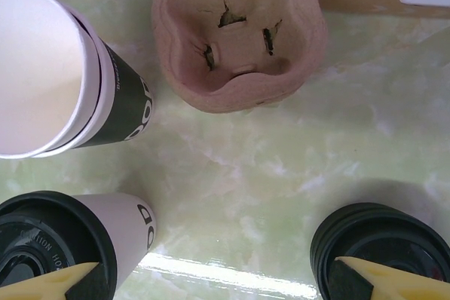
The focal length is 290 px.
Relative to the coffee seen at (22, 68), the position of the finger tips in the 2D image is lower.
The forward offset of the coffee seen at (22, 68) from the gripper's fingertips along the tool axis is 11 centimeters.
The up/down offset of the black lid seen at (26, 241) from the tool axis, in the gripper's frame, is 3 centimeters down.
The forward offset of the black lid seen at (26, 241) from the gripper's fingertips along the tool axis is 5 centimeters.
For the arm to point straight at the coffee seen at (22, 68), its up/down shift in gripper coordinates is 5 centimeters up.
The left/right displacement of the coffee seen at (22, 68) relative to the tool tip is 11 centimeters to the left.
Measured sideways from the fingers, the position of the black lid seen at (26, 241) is 10 centimeters to the left.
